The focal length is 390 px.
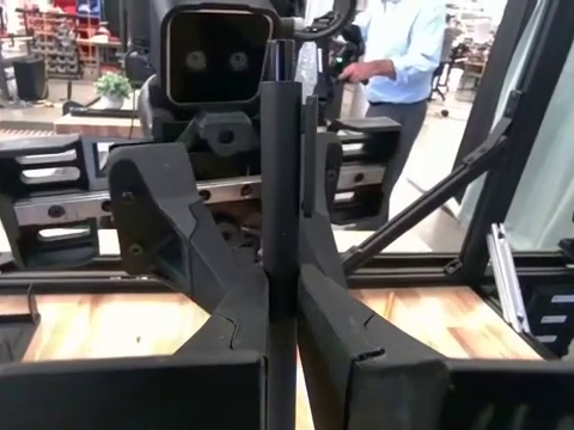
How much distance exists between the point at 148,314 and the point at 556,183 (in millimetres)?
2592

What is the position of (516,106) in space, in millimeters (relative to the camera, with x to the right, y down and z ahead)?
(287, -136, 509)

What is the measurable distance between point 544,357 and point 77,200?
562 mm

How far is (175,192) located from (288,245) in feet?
0.199

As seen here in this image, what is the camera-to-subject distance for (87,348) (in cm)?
42.1

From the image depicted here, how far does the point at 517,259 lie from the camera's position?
2.222 feet

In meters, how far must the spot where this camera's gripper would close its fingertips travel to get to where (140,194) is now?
0.073

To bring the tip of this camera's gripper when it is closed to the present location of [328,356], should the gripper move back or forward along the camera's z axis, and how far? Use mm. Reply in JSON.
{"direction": "back", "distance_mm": 38}

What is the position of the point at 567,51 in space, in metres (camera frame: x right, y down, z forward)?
(0.331, -0.194, 0.484)

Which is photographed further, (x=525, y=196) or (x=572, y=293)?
(x=525, y=196)

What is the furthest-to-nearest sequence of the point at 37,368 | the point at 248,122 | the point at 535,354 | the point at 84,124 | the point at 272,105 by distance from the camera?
the point at 84,124
the point at 535,354
the point at 248,122
the point at 272,105
the point at 37,368

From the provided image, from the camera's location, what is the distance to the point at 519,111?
51.2cm

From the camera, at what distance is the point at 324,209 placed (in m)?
0.170

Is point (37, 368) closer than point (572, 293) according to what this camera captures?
Yes

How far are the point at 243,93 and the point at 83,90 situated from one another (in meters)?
5.521

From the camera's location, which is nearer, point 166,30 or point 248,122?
point 166,30

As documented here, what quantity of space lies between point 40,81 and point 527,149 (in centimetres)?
540.2

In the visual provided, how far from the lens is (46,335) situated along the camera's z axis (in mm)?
431

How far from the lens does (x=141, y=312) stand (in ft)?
1.601

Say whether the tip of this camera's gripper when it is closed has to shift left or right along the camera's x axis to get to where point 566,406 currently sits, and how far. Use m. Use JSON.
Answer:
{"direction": "right", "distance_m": 0.025}

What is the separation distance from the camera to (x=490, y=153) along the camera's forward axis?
530 millimetres

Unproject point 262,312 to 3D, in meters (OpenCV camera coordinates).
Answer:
(-0.005, 0.019, 0.075)

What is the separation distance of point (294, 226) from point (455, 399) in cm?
6.4

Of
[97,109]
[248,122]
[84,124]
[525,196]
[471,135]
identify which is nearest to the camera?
[248,122]

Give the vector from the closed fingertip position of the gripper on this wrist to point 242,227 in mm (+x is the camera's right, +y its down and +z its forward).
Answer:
(-25, -14, 86)

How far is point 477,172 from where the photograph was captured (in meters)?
0.537

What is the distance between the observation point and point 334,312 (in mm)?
77
